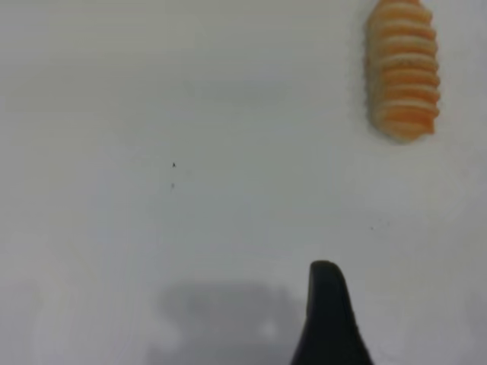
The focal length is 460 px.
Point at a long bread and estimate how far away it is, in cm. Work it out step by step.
Position in the image: (403, 68)
Edges: (365, 71), (437, 71)
Span in the image = 437 - 365 = 72 px
Physical span ≈ 6.7 cm
Distance = focal length * physical span / span in the image = 460 * 6.7 / 72 = 42.8 cm
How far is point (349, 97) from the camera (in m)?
0.463
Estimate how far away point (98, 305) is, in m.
0.415
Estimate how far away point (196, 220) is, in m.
0.433
